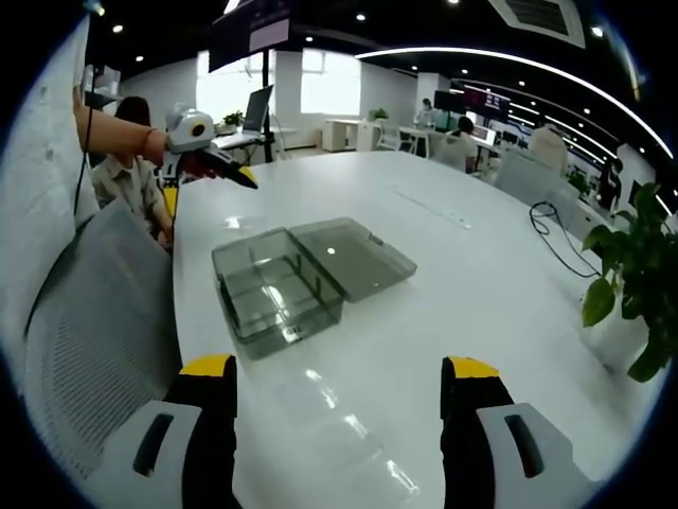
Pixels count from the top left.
What's farther from the viewpoint: the surface at (368, 74) or the box at (277, 293)? the surface at (368, 74)
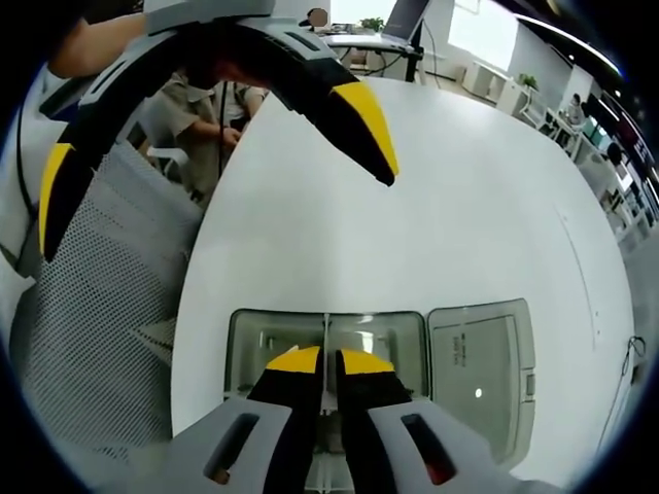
What's farther from the viewpoint: the lid at (479, 360) or the surface at (473, 128)? the surface at (473, 128)
